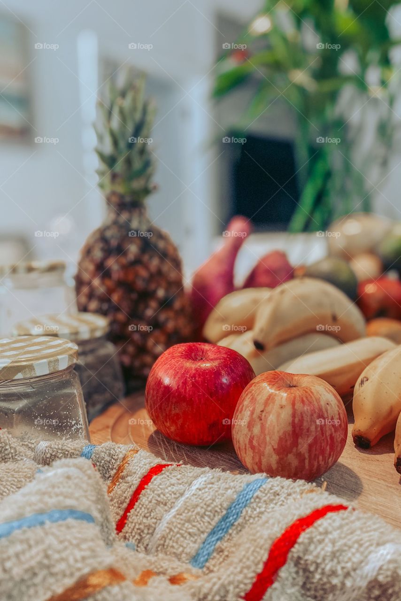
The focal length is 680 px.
Distance of the striped jar lid seen at <64, 326> from the lens?

About 54.1 cm

How far would I have to move to get from the striped jar lid seen at <64, 326> to the glass jar seen at <89, 354> in a straight line?

About 3.1 cm

Could you tell me whether the red apple seen at <289, 425> would fit into a gap 5 cm wide? Return a boolean.

False

What's the 3D distance the banana bunch seen at <283, 321> to the pineapple seen at <130, 241>?

About 15.5 cm

